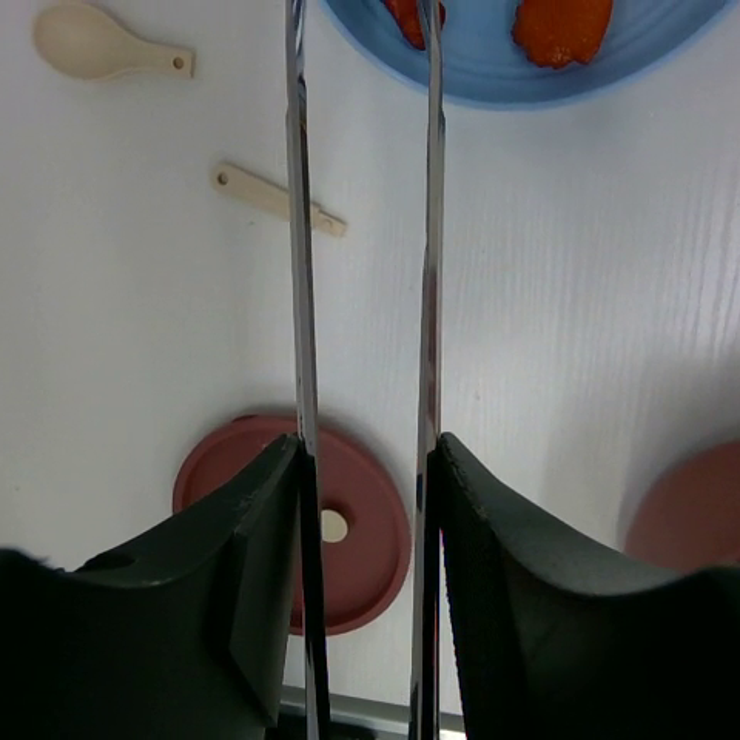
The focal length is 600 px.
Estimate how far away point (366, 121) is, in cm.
28.1
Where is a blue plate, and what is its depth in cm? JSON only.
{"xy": [489, 73], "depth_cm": 25.2}
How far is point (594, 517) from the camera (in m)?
0.320
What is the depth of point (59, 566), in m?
0.421
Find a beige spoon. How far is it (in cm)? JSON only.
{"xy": [82, 42], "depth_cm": 28.3}
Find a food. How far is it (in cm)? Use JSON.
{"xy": [558, 31], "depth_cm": 23.7}
